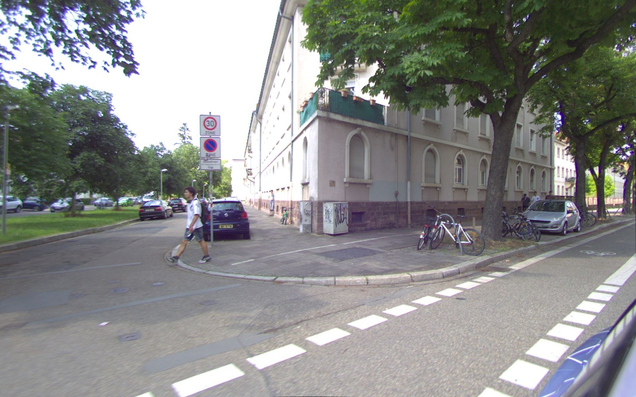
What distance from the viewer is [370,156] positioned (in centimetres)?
1286

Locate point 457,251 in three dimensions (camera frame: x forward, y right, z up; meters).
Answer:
(8.50, 3.72, -1.43)

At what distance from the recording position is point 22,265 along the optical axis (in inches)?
275

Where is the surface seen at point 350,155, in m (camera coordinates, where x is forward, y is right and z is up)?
(12.27, 1.37, 1.42)

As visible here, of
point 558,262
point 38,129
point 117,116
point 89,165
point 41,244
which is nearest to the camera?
point 558,262

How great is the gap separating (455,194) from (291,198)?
28.7 feet

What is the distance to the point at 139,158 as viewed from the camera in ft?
107

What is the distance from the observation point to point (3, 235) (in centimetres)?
1125

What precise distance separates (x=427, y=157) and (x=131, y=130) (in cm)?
2933

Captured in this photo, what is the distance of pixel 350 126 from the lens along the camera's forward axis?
40.0 feet

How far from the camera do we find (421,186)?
15259 mm

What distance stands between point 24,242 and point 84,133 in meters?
18.1

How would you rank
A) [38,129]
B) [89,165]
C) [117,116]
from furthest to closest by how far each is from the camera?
[117,116]
[89,165]
[38,129]

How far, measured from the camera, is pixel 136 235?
41.7ft

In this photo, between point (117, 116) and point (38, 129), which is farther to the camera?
point (117, 116)

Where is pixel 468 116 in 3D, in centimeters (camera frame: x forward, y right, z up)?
(1828, 860, 420)

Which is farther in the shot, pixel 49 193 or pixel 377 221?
pixel 49 193

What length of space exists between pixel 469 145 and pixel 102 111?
87.5 feet

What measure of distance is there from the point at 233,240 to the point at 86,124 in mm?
19007

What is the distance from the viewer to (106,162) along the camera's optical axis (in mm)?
23433

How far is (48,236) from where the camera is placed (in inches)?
487

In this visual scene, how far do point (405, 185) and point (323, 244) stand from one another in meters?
6.74

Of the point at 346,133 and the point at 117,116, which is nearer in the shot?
the point at 346,133
